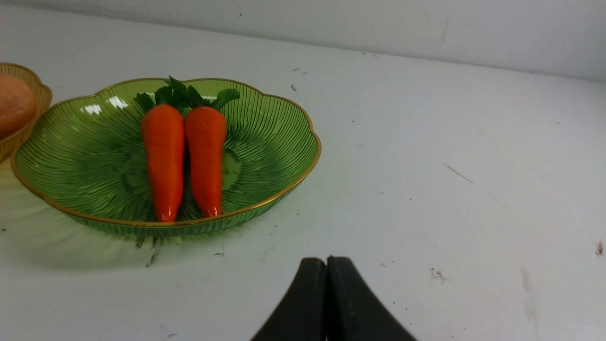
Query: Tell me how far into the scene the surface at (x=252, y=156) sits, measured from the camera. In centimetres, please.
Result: 43.4 cm
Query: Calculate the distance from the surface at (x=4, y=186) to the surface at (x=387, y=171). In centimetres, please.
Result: 34.8 cm
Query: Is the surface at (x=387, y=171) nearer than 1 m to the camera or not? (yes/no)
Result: yes
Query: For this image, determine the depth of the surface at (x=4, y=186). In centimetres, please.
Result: 36.7 cm
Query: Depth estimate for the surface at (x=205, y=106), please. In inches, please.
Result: 18.1 in
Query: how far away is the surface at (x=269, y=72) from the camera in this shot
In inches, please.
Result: 25.0 in
